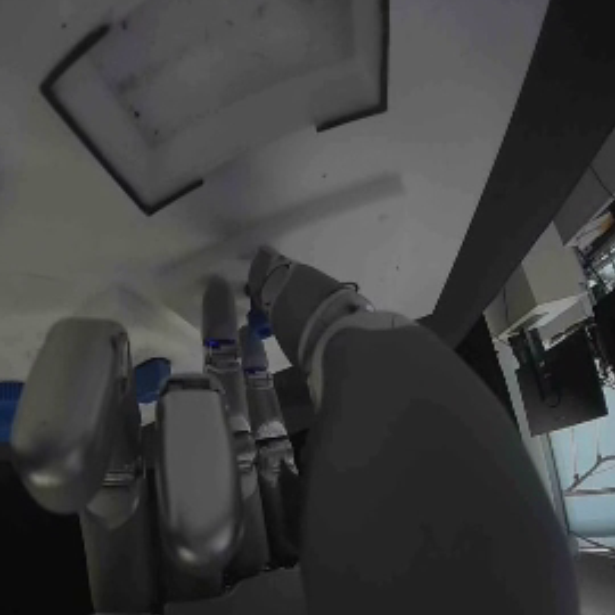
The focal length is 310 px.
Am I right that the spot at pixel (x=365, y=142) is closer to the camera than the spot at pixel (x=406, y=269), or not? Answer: yes
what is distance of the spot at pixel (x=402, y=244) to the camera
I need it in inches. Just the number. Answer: 6.3
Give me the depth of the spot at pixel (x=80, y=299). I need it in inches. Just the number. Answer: 4.6
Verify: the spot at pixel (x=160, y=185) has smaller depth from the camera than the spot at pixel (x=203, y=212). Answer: yes
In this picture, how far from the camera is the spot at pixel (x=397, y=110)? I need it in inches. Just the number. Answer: 3.8
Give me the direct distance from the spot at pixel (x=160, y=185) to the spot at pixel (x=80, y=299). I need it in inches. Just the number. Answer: 3.2
